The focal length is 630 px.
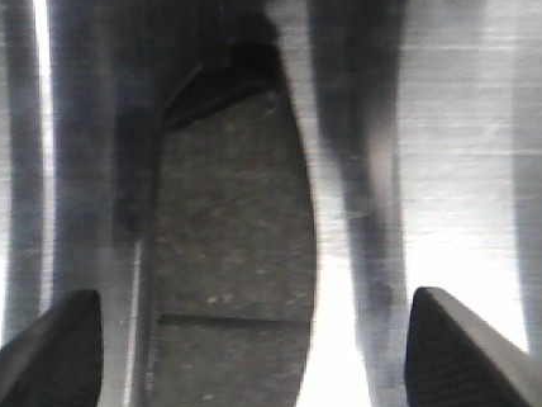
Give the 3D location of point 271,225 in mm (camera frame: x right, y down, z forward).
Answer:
(0, 4, 118)

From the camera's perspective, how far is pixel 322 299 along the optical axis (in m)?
0.153

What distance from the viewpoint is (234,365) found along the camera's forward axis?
124 millimetres

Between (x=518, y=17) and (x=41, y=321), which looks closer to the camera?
(x=41, y=321)

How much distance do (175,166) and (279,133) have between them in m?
0.020

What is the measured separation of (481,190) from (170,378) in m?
0.079

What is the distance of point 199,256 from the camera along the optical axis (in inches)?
4.69

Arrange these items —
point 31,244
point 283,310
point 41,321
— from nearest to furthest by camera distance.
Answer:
point 41,321 → point 283,310 → point 31,244

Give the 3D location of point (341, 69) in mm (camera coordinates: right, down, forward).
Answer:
(15, -29, 132)

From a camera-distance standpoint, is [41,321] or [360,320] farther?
[360,320]

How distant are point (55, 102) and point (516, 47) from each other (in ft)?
0.323

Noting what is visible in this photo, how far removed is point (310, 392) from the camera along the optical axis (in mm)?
162

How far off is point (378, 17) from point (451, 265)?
0.060 m

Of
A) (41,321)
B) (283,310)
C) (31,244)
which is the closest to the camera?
(41,321)

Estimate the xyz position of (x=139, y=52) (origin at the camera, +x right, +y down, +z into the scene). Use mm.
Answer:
(-28, -32, 130)

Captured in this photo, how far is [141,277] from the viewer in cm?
14.9

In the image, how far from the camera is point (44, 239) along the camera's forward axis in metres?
0.146

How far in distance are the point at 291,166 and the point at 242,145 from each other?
0.40 inches

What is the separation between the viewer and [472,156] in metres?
0.140

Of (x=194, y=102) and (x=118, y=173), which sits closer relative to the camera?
(x=194, y=102)

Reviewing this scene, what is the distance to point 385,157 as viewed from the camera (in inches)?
5.51

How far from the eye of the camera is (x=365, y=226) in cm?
14.5
